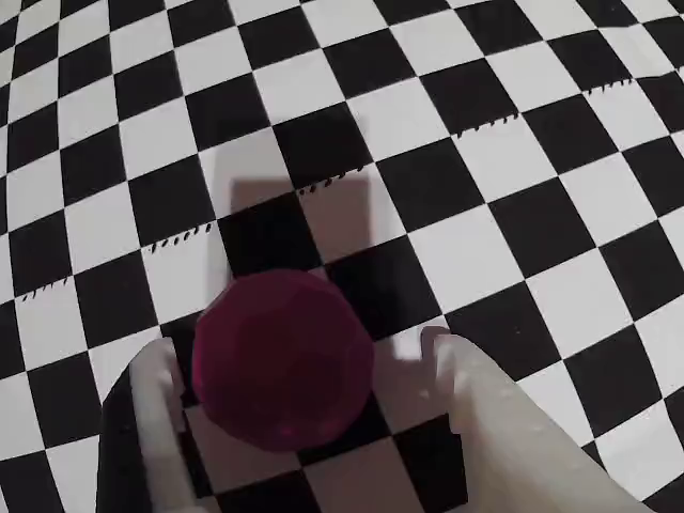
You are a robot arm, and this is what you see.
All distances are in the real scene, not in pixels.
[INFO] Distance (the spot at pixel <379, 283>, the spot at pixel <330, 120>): 4.4 centimetres
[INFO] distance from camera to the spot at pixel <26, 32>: 16.0 centimetres
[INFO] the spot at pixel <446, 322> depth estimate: 12.5 centimetres
